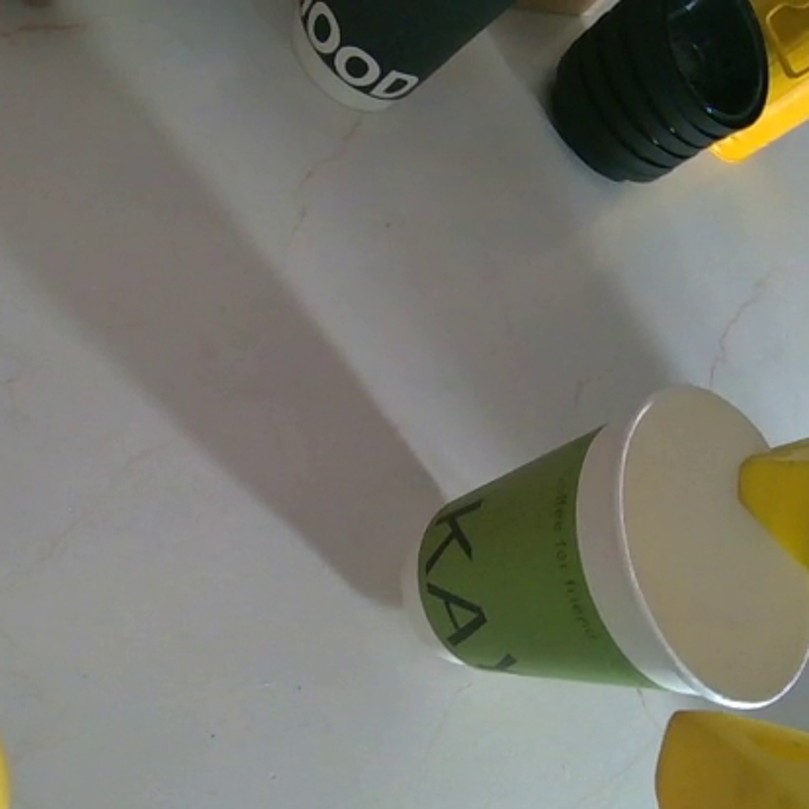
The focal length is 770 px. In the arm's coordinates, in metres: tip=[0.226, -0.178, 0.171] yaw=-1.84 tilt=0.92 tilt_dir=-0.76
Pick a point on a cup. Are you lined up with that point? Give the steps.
Cup: pixel (614, 561)
Going straight down, the gripper lands at: (48, 742)
Gap right in the image: about 0.108 m
Gap up in the image: about 0.042 m
Image right, in the arm's axes = (cos(yaw), sin(yaw)) = (cos(-1.84), sin(-1.84)) = (-0.266, -0.964)
Image up, in the arm's axes = (-sin(yaw), cos(yaw)) = (0.964, -0.266)
Move = gap right * image right + gap up * image up = 0.108 * (-0.266, -0.964) + 0.042 * (0.964, -0.266) = (0.012, -0.115) m
New position = tip + move = (0.226, -0.178) + (0.012, -0.115) = (0.238, -0.293) m
Distance to move = sqrt(0.012^2 + (-0.115)^2) = 0.116 m
Lined up (within 0.02 m)? 0.116 >= 0.02, so no
